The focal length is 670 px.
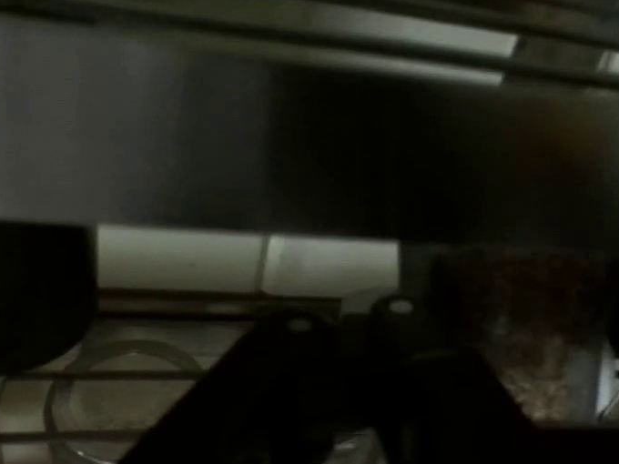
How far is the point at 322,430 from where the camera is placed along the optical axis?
0.121 metres

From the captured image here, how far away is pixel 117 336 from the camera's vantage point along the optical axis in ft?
0.681

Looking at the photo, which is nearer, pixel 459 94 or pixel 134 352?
pixel 459 94

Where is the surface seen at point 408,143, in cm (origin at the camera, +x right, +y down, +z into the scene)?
(1.2, -1.1, 7.9)

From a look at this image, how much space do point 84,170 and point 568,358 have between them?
0.108 m

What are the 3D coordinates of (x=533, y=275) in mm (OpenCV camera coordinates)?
(46, 9, 134)

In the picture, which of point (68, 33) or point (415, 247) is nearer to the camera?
point (68, 33)

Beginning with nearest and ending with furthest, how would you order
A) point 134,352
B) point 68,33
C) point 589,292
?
point 68,33
point 589,292
point 134,352

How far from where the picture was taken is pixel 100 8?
0.088 meters

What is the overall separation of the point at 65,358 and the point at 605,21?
6.65 inches

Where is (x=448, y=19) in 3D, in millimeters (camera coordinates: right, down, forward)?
(26, -39, 120)

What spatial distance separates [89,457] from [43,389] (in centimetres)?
2.4

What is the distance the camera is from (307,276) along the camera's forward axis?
213 mm

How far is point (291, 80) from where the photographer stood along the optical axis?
73 millimetres

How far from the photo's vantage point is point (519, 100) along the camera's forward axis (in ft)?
0.253

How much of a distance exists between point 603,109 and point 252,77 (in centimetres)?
4.3

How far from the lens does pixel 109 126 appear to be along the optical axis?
0.074 m

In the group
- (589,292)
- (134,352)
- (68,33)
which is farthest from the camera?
(134,352)

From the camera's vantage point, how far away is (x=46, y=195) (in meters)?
0.079

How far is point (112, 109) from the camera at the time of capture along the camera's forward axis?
0.073m

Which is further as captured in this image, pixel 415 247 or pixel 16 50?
pixel 415 247

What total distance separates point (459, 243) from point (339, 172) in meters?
0.021
